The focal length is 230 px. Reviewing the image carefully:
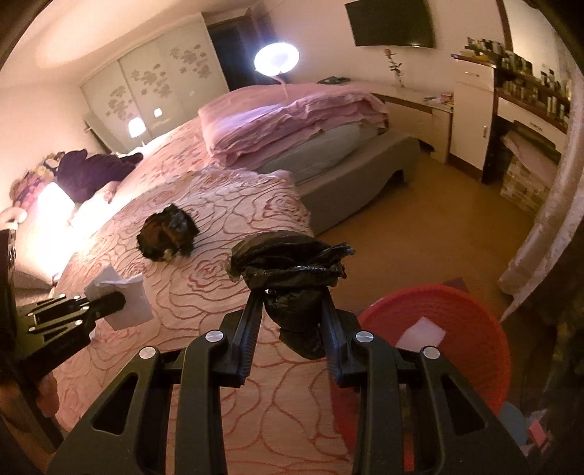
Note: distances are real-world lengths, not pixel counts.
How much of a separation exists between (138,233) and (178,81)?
3.67 meters

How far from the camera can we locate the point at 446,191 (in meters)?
1.06

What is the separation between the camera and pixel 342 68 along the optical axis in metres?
2.01

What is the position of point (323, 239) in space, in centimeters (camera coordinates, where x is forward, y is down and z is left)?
(104.1, -0.6, -15.9)

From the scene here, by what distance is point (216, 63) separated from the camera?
2651 mm

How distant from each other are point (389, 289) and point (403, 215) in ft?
1.41

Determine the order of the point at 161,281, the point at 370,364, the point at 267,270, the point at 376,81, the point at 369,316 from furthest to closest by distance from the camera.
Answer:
the point at 376,81 → the point at 161,281 → the point at 369,316 → the point at 267,270 → the point at 370,364

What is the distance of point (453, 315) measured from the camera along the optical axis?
0.687ft

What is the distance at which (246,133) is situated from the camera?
79.3 centimetres

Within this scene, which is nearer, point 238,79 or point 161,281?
point 161,281

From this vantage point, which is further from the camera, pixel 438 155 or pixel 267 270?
pixel 438 155

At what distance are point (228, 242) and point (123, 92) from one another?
3.94 metres

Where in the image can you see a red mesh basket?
[484, 350]

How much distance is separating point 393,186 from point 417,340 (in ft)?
3.76

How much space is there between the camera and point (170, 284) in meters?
0.25

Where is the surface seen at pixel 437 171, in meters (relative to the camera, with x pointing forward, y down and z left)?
(1.190, -0.449, -0.962)

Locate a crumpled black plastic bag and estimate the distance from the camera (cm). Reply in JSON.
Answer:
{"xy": [292, 277], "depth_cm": 10.2}

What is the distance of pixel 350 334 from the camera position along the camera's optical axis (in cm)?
8.1

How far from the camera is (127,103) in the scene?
235.5 centimetres
